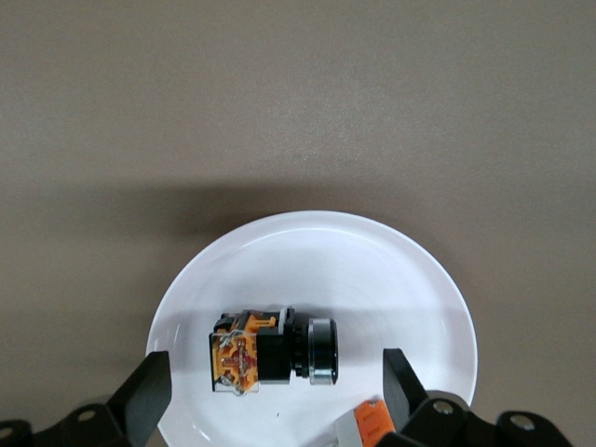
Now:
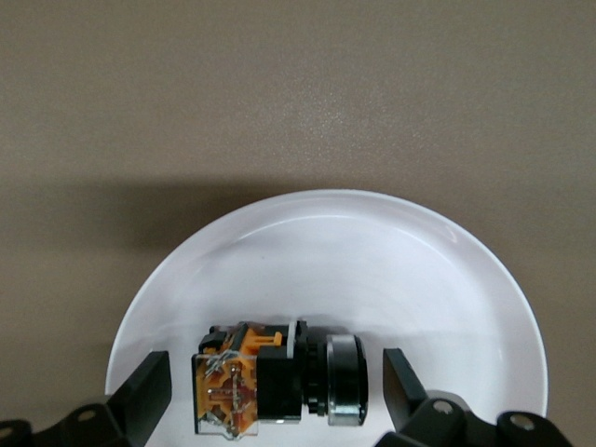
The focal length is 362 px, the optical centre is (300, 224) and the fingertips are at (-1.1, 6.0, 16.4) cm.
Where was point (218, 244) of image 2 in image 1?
[226, 251]
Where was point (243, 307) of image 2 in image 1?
[246, 297]
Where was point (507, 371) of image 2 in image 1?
[449, 349]
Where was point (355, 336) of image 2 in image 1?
[330, 319]
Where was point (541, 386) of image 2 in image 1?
[473, 362]
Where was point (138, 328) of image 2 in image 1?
[169, 313]
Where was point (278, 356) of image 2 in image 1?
[272, 334]
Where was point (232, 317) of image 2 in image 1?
[238, 305]
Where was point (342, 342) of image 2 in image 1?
[320, 323]
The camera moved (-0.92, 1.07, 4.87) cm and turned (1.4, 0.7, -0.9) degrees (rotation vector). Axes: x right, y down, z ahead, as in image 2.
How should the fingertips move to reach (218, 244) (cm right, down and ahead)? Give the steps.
Match in image 1: (226, 251)
Lens distortion: small
With the camera's turn undone = (226, 251) rotated by (-1.4, -0.7, 0.9) degrees = (221, 259)
Shift in y = 259 - 244 = 15 px
Pixels from centre = 259 - 224 = 35 px
Depth = (focal length * move down - pixels from centre * move ahead) / shift = (362 * 1.07 - 35 * 4.87) / 15 = (387.34 - 170.45) / 15 = 216.89 / 15 = 14.5 cm
Right of the camera = (x - centre x) * depth / focal length = (218 - 300) * 14.5 / 362 = -3.3 cm
Down from the camera = (y - centre y) * depth / focal length = (244 - 224) * 14.5 / 362 = 0.8 cm
Offset = (right, down, depth) - fingertips = (-3.3, 0.8, 14.5) - (-1.1, 6.0, 16.4) = (-2.2, -5.2, -1.9) cm
Between the fingers? no
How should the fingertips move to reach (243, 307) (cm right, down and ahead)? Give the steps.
Match in image 1: (246, 297)
Lens distortion: small
With the camera's turn undone = (246, 297) rotated by (-1.4, -0.7, 0.9) degrees = (240, 306)
Shift in x = 240 - 243 = -3 px, too small to triangulate
Depth by eye ≈ 15.9 cm
Right of the camera = (x - centre x) * depth / focal length = (243 - 300) * 15.9 / 362 = -2.5 cm
Down from the camera = (y - centre y) * depth / focal length = (307 - 224) * 15.9 / 362 = 3.6 cm
Offset = (right, down, depth) - fingertips = (-2.5, 3.6, 15.9) - (-1.1, 6.0, 16.4) = (-1.4, -2.4, -0.5) cm
Between the fingers? no
